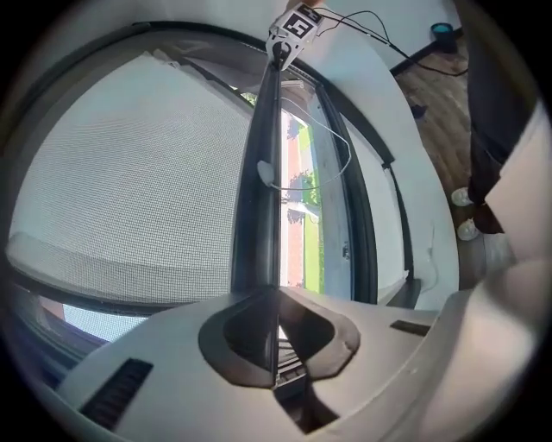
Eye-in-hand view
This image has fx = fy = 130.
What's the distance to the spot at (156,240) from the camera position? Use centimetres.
23.1 cm

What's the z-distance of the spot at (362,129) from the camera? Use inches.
24.0 in

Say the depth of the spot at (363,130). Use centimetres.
61.4 cm

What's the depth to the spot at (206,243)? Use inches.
12.7 in

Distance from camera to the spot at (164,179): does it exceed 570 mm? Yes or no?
No

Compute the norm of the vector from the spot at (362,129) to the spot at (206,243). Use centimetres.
98.1 cm

